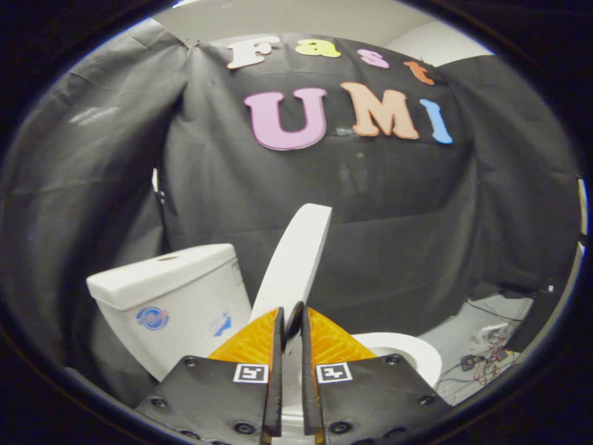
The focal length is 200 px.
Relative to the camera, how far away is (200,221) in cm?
61.3

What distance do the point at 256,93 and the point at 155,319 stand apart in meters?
0.83

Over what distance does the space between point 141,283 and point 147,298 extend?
0.076ft

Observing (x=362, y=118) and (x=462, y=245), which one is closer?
(x=362, y=118)

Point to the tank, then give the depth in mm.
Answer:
[167,296], 219 mm

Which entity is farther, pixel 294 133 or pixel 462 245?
pixel 462 245

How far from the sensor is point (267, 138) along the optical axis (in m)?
0.64

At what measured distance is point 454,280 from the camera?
73.7cm

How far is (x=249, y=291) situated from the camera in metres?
0.65

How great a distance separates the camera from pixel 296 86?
62.1 cm

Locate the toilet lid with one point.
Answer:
(295, 253)

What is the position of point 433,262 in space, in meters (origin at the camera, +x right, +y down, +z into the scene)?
(0.606, 0.198, 0.732)

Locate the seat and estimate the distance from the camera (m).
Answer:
[403, 349], 0.294 m

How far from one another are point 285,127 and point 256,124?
0.340ft

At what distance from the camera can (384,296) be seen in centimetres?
71.0

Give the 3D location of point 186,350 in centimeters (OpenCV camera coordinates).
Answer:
(-16.4, 21.6, 20.8)

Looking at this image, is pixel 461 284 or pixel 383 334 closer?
pixel 383 334

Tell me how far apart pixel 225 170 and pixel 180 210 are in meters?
0.21

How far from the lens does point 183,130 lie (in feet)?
1.90

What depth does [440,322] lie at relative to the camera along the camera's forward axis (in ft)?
2.40
